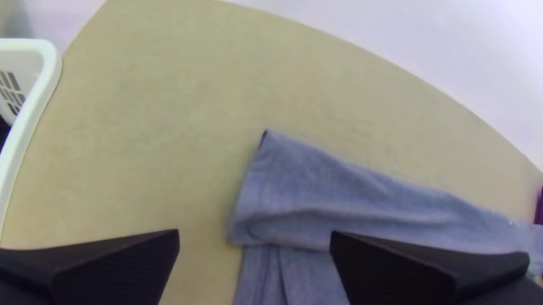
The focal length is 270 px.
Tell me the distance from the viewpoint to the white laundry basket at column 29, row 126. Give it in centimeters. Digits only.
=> 15.6
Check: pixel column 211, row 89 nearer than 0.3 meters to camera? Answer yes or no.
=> yes
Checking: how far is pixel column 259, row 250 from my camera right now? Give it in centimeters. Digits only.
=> 18.5
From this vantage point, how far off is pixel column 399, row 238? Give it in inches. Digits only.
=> 8.8
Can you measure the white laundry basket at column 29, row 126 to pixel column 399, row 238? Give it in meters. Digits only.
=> 0.350
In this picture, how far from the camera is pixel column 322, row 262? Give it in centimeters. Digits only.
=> 19.5
